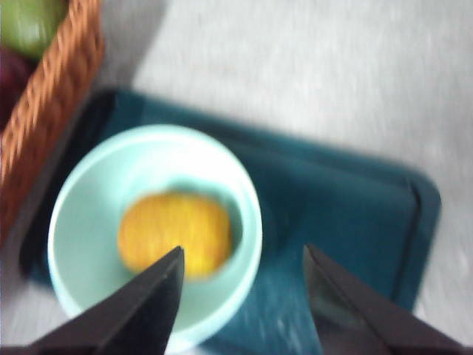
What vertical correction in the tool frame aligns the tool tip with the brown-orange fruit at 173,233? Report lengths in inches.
Shift 1.1 inches down.
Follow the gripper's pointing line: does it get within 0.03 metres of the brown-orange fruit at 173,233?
Nope.
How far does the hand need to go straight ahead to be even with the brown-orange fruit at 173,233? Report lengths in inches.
About 2.5 inches along the axis.
